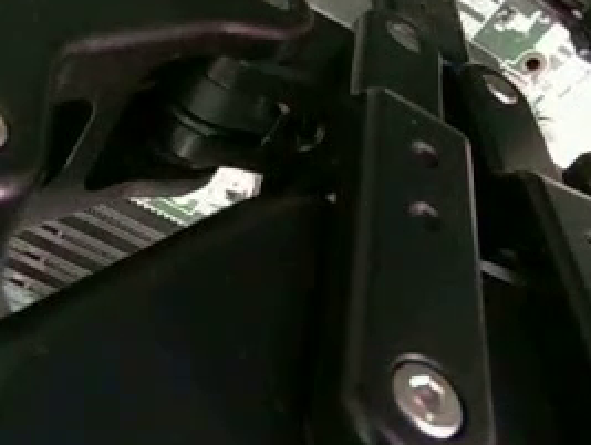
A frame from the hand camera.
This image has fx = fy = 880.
Is it the case that point [54, 359] is closer to the camera than point [543, 388]?
A) Yes
B) No
Answer: A) Yes
What depth does the camera see point [350, 173] at?
A) 1.9 cm
B) 4.2 cm
C) 9.2 cm
D) 20.2 cm
Answer: C) 9.2 cm
Say whether point [370, 102] is located less than 6 cm from the camera that shot this.
A) Yes
B) No
Answer: B) No
Please give distance of point [350, 173] from point [512, 415].
A) 1.1 cm
B) 2.9 cm
C) 1.7 cm
Answer: B) 2.9 cm
Estimate the camera's range to point [5, 111].
A) 35.3 cm
B) 13.0 cm
C) 21.4 cm
D) 7.9 cm
Answer: D) 7.9 cm
Give the depth of point [512, 415] relative to the camera.
A) 4.1 cm
B) 8.3 cm
C) 17.2 cm
Answer: B) 8.3 cm
Tell me the distance between point [5, 111] and point [370, 102].
A) 10.8 cm
B) 4.2 cm
C) 2.6 cm
D) 6.7 cm
Answer: B) 4.2 cm
